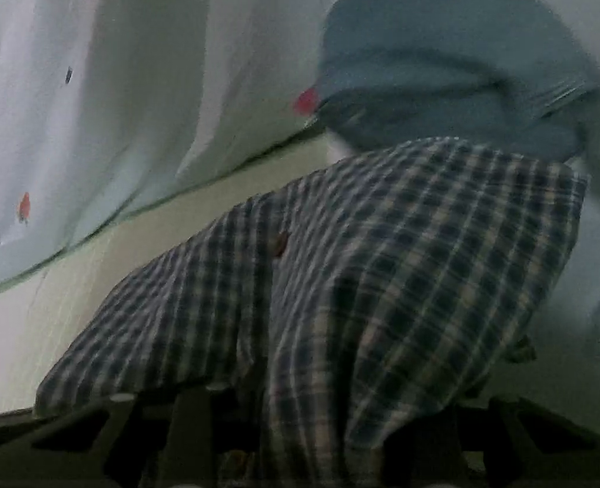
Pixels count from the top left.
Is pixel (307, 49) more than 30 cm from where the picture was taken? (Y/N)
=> Y.
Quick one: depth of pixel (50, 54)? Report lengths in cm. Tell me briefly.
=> Looking through the camera, pixel (50, 54) is about 54.5 cm away.
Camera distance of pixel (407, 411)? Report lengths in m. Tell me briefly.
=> Pixel (407, 411) is at a depth of 0.078 m.
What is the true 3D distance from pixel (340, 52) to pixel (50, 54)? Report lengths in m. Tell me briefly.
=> In the real scene, pixel (340, 52) and pixel (50, 54) are separated by 0.477 m, point to point.
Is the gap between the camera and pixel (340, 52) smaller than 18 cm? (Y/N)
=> N.
